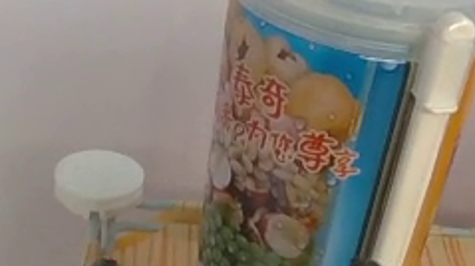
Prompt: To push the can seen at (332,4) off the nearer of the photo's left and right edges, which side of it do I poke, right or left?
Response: left

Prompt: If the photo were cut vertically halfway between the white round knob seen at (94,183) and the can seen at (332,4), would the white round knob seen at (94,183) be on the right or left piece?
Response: left

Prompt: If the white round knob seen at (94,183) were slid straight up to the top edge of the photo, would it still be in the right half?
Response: no

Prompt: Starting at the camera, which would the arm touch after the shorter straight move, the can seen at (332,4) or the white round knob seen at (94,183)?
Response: the can

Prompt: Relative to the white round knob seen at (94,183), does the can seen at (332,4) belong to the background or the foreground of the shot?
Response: the foreground

